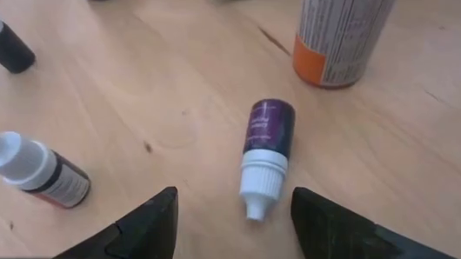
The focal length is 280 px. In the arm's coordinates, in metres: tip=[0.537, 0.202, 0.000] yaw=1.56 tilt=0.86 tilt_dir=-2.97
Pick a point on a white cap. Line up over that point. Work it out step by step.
White cap: at (30, 167)
Going straight down, the gripper lands at: (242, 202)
Offset right in the image ≈ -0.072 m
Offset up in the image ≈ 0.007 m
Image right, in the arm's axes = (cos(yaw), sin(yaw)) = (cos(1.56), sin(1.56)) = (0.011, 1.000)
Image up, in the arm's axes = (-sin(yaw), cos(yaw)) = (-1.000, 0.011)
Move = offset right × image right + offset up × image up = -0.072 × (0.011, 1.000) + 0.007 × (-1.000, 0.011) = (-0.008, -0.072) m
Goal = tip + move = (0.537, 0.202) + (-0.008, -0.072) = (0.529, 0.130) m
Distance to move = √((-0.008)² + (-0.072)²) = 0.072 m
Lined up already (within 0.02 m)? 0.072 ≥ 0.02, so no
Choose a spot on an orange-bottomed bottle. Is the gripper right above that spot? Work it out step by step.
Orange-bottomed bottle: at (338, 37)
Going straight down, the gripper lands at: (242, 202)
Offset right in the image ≈ 0.041 m
Offset up in the image ≈ 0.053 m
Image right, in the arm's axes = (cos(yaw), sin(yaw)) = (cos(1.56), sin(1.56)) = (0.011, 1.000)
Image up, in the arm's axes = (-sin(yaw), cos(yaw)) = (-1.000, 0.011)
Move = offset right × image right + offset up × image up = 0.041 × (0.011, 1.000) + 0.053 × (-1.000, 0.011) = (-0.053, 0.042) m
Goal = tip + move = (0.537, 0.202) + (-0.053, 0.042) = (0.484, 0.244) m
Distance to move = √((-0.053)² + 0.042²) = 0.068 m
Lined up (within 0.02 m)? 0.068 ≥ 0.02, so no
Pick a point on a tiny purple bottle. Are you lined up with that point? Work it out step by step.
Tiny purple bottle: at (264, 156)
Going straight down, the gripper lands at: (242, 202)
Offset right in the image ≈ 0.010 m
Offset up in the image ≈ 0.014 m
Image right, in the arm's axes = (cos(yaw), sin(yaw)) = (cos(1.56), sin(1.56)) = (0.011, 1.000)
Image up, in the arm's axes = (-sin(yaw), cos(yaw)) = (-1.000, 0.011)
Move = offset right × image right + offset up × image up = 0.010 × (0.011, 1.000) + 0.014 × (-1.000, 0.011) = (-0.014, 0.010) m
Goal = tip + move = (0.537, 0.202) + (-0.014, 0.010) = (0.523, 0.212) m
Distance to move = √((-0.014)² + 0.010²) = 0.017 m
Lined up (within 0.02 m)? 0.017 < 0.02, so yes
